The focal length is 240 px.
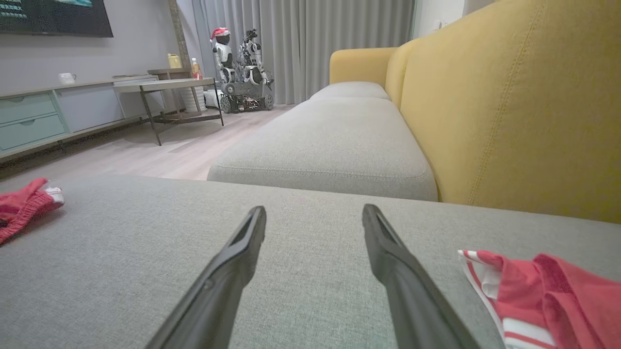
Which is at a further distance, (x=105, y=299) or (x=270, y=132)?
(x=270, y=132)

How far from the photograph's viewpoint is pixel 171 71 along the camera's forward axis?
8.549ft

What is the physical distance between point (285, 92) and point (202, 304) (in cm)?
391.2

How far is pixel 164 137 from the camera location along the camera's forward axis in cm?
215.0

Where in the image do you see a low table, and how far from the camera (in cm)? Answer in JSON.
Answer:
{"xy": [165, 87], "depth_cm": 182.0}

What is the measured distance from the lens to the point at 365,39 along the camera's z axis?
3099 millimetres

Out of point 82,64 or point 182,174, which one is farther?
point 82,64

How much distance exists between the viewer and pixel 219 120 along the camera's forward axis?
2726 mm

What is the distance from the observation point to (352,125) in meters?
0.747

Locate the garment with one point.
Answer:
[22,203]

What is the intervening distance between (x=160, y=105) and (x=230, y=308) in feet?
10.446

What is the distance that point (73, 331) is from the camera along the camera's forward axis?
167mm

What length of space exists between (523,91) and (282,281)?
43.0cm

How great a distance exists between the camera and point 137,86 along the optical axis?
5.726 feet

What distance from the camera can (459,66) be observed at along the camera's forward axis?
19.47 inches

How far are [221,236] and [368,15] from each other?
3.662m

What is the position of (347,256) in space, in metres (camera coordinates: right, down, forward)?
(0.034, 0.058, 0.225)

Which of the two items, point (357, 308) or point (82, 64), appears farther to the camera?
point (82, 64)

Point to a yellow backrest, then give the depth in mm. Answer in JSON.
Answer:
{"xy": [509, 121], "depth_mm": 367}

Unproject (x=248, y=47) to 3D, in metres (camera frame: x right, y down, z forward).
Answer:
(-0.817, -1.919, 3.090)
